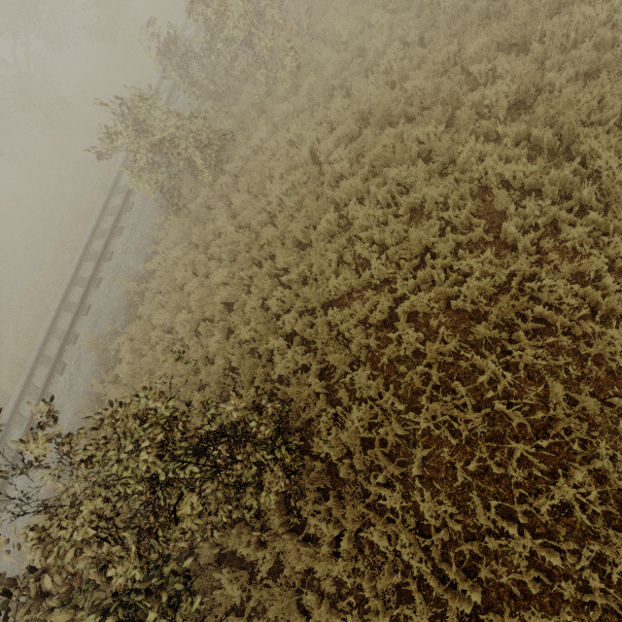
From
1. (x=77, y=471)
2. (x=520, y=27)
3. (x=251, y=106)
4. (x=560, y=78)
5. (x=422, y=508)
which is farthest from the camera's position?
(x=251, y=106)

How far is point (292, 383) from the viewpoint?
6.15 m

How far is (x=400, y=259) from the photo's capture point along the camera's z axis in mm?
5918

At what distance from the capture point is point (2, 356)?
14.1m

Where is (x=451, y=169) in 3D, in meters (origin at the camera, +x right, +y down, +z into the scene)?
(2.79, -2.81, 6.17)

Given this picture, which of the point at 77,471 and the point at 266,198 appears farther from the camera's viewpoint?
the point at 266,198

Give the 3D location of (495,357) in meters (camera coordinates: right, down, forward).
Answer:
(2.69, 0.67, 4.55)

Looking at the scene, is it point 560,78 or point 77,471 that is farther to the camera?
point 560,78

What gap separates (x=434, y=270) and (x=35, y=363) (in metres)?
13.7

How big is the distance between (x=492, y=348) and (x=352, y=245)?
3534mm

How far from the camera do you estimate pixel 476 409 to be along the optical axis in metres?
4.84

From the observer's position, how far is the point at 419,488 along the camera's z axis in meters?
4.88

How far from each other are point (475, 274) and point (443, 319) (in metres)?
0.95

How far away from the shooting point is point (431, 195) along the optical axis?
6012 millimetres

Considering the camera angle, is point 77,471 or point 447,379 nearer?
point 77,471

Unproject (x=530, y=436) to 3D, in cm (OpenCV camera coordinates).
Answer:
(282, 162, 401)

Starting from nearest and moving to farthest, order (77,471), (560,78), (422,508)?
(77,471), (422,508), (560,78)

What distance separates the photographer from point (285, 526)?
5598 mm

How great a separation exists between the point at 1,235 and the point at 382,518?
2859 cm

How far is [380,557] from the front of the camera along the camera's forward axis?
15.0 feet

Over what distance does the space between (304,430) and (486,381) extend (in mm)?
3389

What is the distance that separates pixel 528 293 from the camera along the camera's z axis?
500 cm

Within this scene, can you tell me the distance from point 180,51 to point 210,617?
1438cm
